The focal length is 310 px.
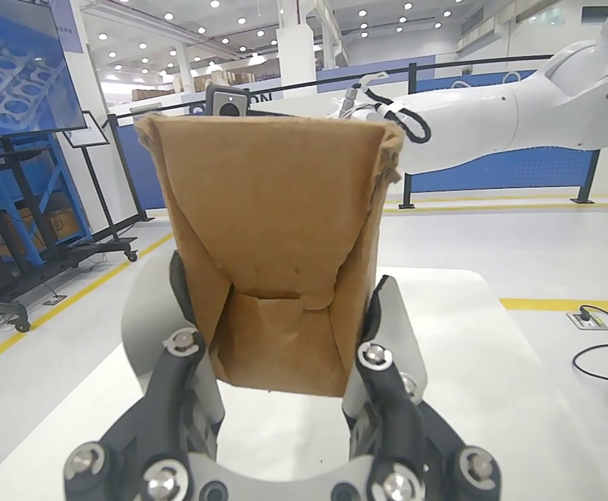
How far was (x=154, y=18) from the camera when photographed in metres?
4.68

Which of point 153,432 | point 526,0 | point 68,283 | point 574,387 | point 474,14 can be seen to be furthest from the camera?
point 474,14

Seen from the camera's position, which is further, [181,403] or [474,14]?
[474,14]

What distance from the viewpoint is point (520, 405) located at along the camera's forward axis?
332 millimetres

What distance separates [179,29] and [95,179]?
3818 mm

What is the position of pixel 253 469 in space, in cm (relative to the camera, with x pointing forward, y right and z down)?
(26.8, -4.7, 20.7)

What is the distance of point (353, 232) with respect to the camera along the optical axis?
96mm

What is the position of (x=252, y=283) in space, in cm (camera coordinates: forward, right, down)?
(10.9, -1.8, 1.2)

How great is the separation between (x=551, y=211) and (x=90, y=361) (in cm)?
330.7

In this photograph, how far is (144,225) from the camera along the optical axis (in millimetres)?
3344

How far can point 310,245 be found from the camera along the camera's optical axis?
99 mm

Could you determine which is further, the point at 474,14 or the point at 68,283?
the point at 474,14

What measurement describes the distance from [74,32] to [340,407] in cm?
379.9

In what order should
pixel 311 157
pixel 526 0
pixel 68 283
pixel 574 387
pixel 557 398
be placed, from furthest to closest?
pixel 526 0, pixel 68 283, pixel 574 387, pixel 557 398, pixel 311 157

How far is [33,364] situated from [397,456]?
1872mm

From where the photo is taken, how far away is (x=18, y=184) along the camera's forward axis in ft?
6.26

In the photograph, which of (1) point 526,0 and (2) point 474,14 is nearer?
(1) point 526,0

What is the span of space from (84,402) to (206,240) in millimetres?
394

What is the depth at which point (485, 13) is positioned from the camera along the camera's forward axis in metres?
5.63

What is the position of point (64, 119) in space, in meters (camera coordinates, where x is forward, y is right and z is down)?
(2.089, -1.696, -0.941)

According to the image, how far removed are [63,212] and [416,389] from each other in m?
3.33

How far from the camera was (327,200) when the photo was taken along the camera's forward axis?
0.09 metres

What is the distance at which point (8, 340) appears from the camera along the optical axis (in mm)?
1498
